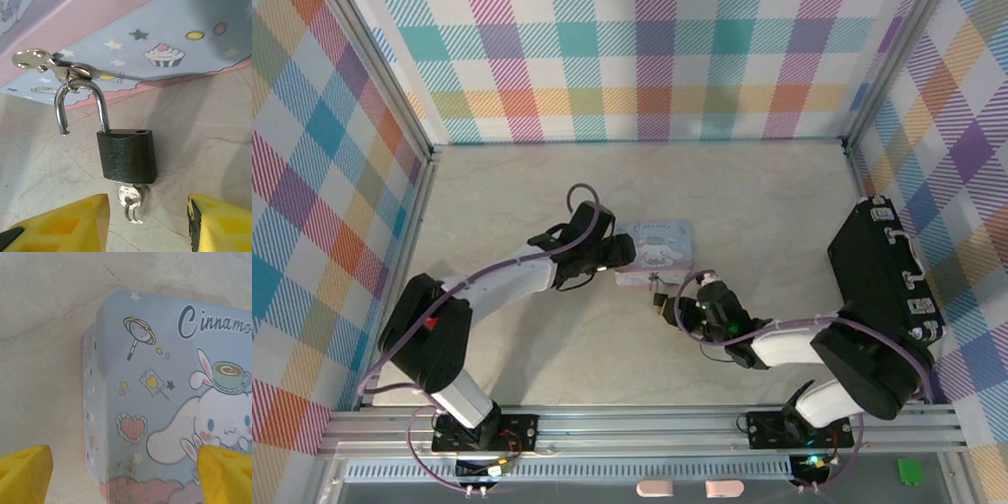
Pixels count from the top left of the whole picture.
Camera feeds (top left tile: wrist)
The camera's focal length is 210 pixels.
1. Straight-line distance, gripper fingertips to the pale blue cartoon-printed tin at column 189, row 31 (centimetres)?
Approximately 7.3 cm.
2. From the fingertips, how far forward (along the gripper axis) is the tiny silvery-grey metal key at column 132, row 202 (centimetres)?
Approximately 2.2 cm.
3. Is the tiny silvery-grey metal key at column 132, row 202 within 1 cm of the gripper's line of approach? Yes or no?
No.
